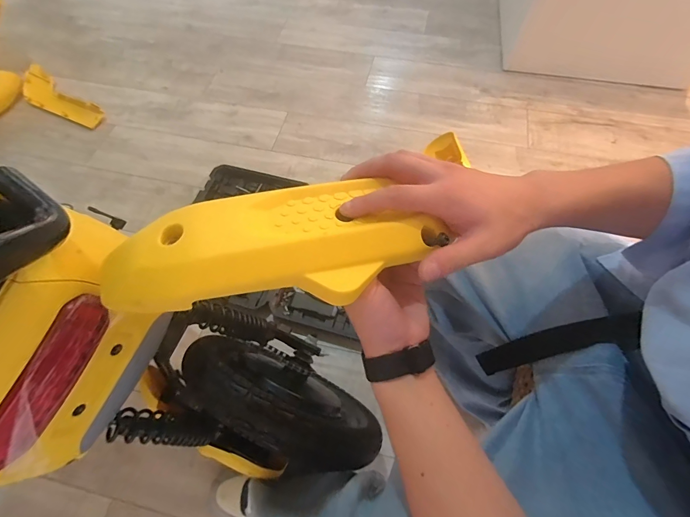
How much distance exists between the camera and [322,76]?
1305 millimetres

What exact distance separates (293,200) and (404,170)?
0.101m

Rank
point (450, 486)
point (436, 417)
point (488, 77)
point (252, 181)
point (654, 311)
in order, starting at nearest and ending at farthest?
1. point (450, 486)
2. point (436, 417)
3. point (654, 311)
4. point (252, 181)
5. point (488, 77)

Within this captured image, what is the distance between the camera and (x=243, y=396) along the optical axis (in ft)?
1.543

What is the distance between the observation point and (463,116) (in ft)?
4.040

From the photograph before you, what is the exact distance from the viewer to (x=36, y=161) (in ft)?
3.742

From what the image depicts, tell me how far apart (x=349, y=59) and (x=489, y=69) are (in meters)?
0.565

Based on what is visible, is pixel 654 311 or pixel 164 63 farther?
pixel 164 63

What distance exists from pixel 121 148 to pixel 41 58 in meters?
0.683

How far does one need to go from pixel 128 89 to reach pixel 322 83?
0.743 meters

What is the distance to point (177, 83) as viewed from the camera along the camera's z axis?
1.314 metres

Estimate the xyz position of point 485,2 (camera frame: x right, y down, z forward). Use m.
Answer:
(0.678, -1.233, 1.596)

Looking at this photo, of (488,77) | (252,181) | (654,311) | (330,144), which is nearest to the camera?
(654,311)

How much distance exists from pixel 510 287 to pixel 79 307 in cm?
49.2

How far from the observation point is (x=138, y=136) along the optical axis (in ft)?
3.863

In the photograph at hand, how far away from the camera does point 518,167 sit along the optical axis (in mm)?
1121

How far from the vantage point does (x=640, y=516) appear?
0.973 ft

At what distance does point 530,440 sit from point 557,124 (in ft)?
4.015

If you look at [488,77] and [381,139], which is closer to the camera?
[381,139]

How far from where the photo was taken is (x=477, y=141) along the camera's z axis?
3.831 feet

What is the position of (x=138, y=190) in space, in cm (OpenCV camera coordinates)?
(-64.3, -21.5, 107.9)

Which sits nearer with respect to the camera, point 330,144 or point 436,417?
point 436,417

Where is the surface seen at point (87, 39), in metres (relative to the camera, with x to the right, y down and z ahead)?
(-1.077, -0.921, 1.420)
